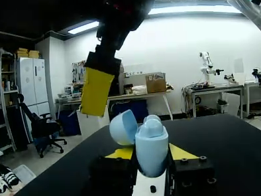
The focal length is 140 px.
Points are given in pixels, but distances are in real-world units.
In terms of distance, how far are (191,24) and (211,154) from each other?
327.3 cm

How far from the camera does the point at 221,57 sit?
2.575m

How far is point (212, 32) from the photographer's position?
2.590 metres

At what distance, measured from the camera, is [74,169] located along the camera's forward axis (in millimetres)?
345

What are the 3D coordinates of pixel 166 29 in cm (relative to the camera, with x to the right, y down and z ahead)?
(79.7, -159.6, 290.5)

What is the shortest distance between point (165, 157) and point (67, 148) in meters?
2.586

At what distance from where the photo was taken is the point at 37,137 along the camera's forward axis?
198.5cm

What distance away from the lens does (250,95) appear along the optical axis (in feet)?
8.266

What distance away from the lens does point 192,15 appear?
2.696 m

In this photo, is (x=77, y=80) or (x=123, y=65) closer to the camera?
(x=123, y=65)

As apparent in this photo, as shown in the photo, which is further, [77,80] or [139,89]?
[77,80]

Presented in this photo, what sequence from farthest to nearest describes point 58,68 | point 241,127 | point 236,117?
point 58,68 > point 236,117 > point 241,127

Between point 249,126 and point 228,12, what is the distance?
11.875ft

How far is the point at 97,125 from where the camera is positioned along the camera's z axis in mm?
2242

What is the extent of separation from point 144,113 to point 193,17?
99.82 inches

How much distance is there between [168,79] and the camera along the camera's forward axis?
2979 mm

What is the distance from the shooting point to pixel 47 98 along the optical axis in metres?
3.156

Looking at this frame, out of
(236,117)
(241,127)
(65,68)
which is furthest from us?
(65,68)

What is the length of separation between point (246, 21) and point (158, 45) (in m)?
2.546

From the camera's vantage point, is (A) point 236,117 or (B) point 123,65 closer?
(A) point 236,117

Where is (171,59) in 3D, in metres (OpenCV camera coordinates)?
(0.889, -0.856, 2.926)

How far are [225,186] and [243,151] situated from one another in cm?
14.7

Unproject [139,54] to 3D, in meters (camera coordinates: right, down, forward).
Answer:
(0.205, -0.992, 3.121)
